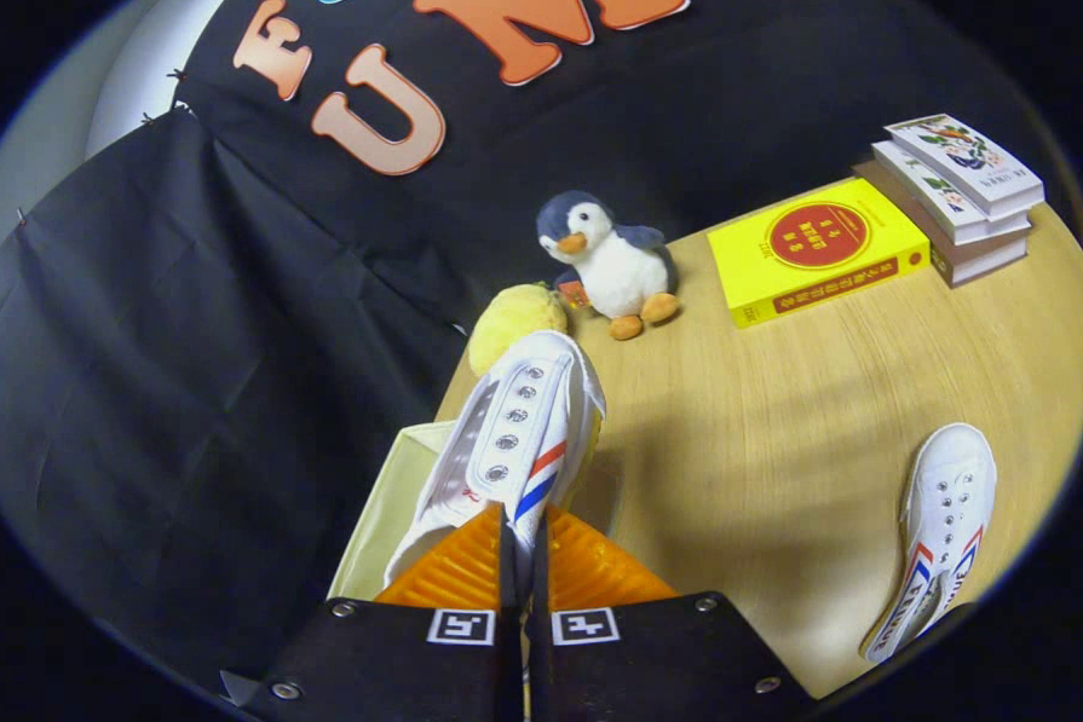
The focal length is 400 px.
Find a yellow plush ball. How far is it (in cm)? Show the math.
Pixel: (523, 312)
Endpoints: (467, 346), (559, 299)
Span in the image = sqrt((559 - 467)^2 + (346 - 299)^2) = 103 px
Real span ≈ 16.2 cm
Distance = focal length * real span / span in the image = 400 * 16.2 / 103 = 62.9 cm
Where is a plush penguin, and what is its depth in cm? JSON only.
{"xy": [620, 258], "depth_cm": 49.9}
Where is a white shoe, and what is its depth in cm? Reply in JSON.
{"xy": [534, 413], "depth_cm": 16.3}
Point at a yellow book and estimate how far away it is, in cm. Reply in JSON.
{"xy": [834, 240], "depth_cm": 34.8}
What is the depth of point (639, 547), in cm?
32.2
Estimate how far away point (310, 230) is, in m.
0.969
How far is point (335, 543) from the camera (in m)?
0.856
